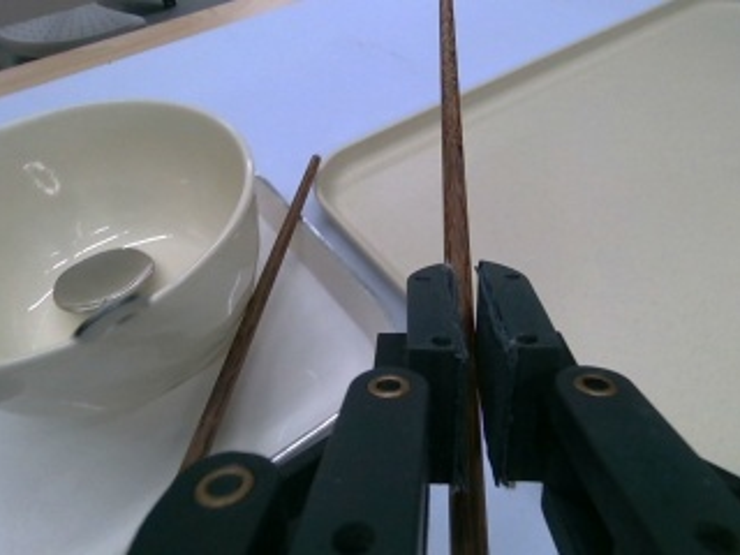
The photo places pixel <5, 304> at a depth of 19.6 centimeters.
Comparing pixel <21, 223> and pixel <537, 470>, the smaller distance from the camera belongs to pixel <537, 470>.
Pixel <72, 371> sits 13.2 centimeters from the camera.
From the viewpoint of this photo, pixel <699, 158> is 25.0 centimeters away.
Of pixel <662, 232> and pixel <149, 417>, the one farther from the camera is pixel <662, 232>.
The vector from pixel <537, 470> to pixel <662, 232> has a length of 18.4 centimeters.
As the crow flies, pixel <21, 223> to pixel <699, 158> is 31.3 centimeters.
